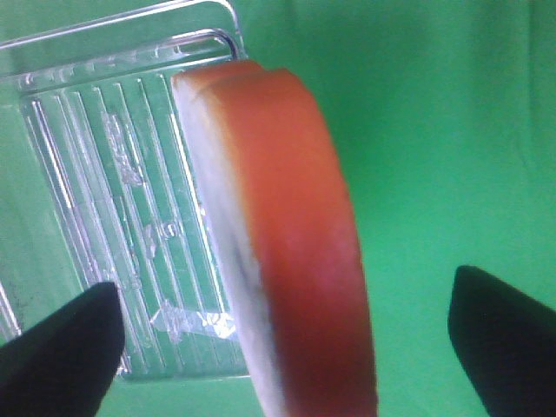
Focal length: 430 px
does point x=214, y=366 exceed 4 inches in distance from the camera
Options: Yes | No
Yes
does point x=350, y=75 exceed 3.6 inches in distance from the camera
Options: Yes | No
Yes
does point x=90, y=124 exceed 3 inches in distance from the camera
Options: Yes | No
Yes
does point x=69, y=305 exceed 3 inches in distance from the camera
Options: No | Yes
Yes
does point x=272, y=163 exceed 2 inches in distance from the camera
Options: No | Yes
Yes
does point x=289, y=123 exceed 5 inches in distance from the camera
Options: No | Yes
No
